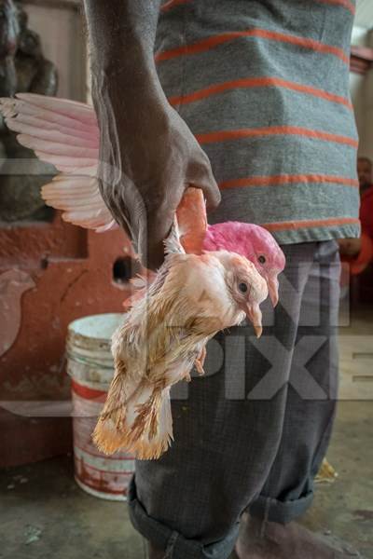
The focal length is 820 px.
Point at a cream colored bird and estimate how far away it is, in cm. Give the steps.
Position in the image: (172, 341)
Edge pixels: (106, 451), (227, 252)
Size in the image = √((227 − 106)² + (451 − 252)²) = 233 px
Real size ≈ 25.9 cm
Depth = focal length × real size / size in the image = 820 × 25.9 / 233 = 91.2 cm
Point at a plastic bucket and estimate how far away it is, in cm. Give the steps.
Position in the image: (90, 405)
Edge pixels: (87, 318), (102, 497)
Size in the image = √((102 − 87)² + (497 − 318)²) = 180 px
Real size ≈ 41.5 cm
Depth = focal length × real size / size in the image = 820 × 41.5 / 180 = 189.1 cm
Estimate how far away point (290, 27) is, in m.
1.157
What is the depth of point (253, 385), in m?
1.216
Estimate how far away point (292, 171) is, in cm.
114.8
